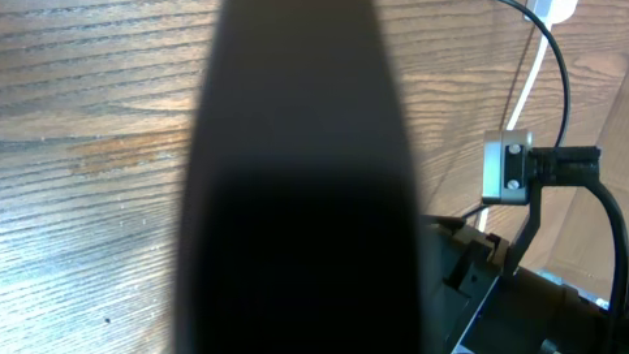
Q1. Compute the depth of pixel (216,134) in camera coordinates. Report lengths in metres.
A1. 0.238 metres.

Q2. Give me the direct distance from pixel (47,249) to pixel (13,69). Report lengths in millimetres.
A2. I'd say 86 millimetres.

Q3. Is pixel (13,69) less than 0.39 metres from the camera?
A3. Yes

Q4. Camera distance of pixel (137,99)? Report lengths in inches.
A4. Estimated at 7.9 inches.

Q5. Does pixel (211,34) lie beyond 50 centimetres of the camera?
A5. No

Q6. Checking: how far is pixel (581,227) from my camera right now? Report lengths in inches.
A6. The camera is 33.4 inches from pixel (581,227).

